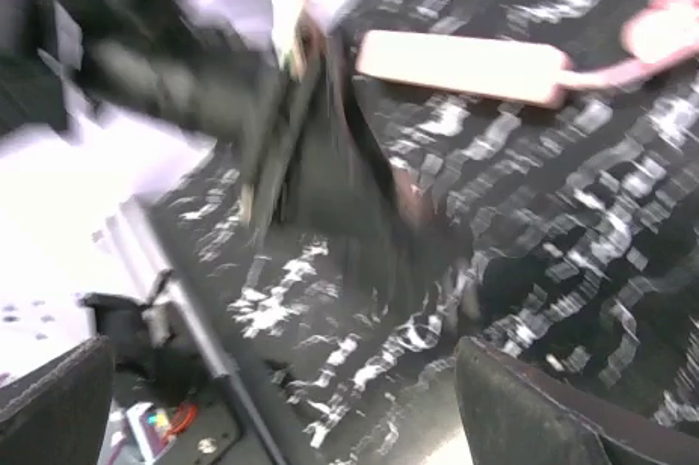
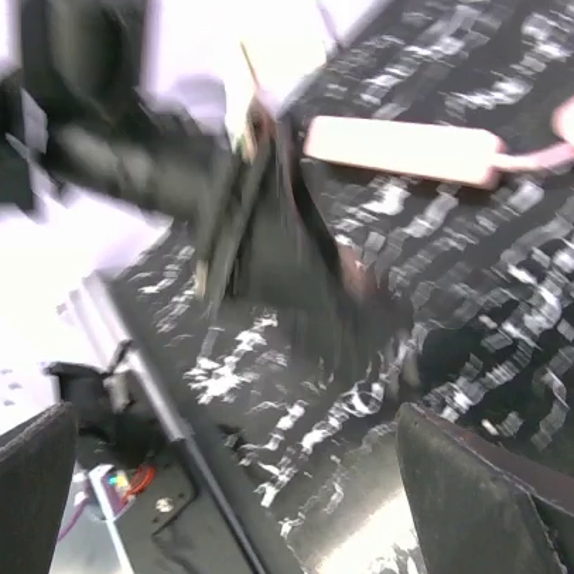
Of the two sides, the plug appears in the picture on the right.
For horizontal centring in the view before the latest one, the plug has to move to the left.
